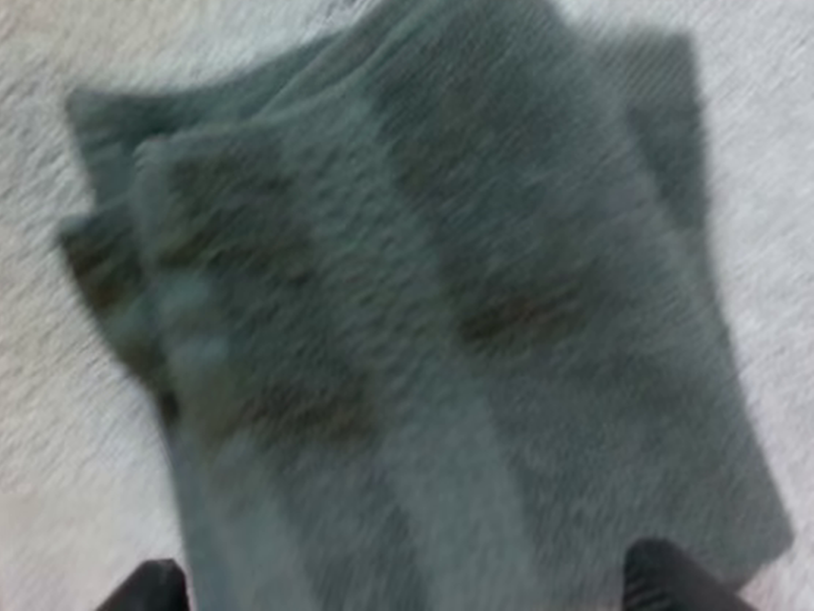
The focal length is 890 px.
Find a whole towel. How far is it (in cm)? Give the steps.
Location: (428, 324)
Edges: (132, 363), (704, 244)
Size in pixels = √((704 − 132)² + (363 − 244)²) = 584 px
Physical size ≈ 16.1 cm
Distance from the camera = focal length × physical size ÷ size in pixels = 890 × 16.1 ÷ 584 = 24.5 cm
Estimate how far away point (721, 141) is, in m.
0.241
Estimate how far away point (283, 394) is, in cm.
23.5
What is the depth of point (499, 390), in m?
0.235
